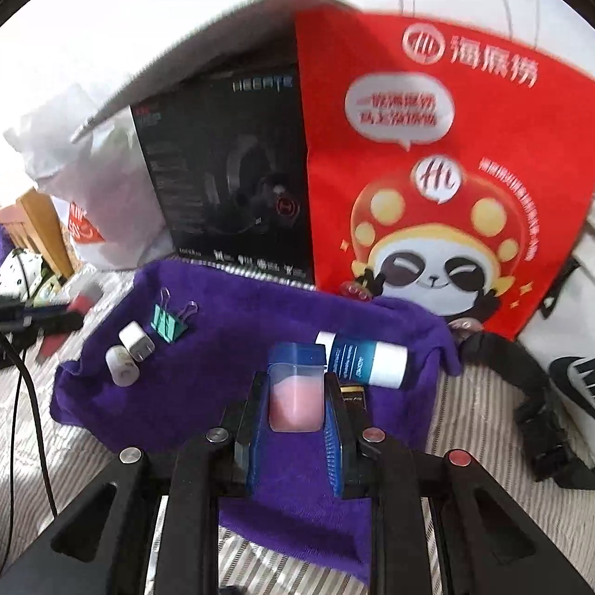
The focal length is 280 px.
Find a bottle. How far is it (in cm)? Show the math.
Position in the image: (365, 362)
Opposite edges: (356, 381), (363, 340)
Span in the image = sqrt((363 - 356)^2 + (381 - 340)^2) = 42 px
Physical span: about 3.3 cm
Distance = focal length * physical span / span in the image = 280 * 3.3 / 42 = 22.0 cm
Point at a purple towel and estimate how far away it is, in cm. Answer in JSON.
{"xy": [185, 385], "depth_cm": 24.7}
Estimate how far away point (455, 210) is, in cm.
17.6
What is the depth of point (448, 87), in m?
0.120
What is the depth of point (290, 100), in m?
0.179
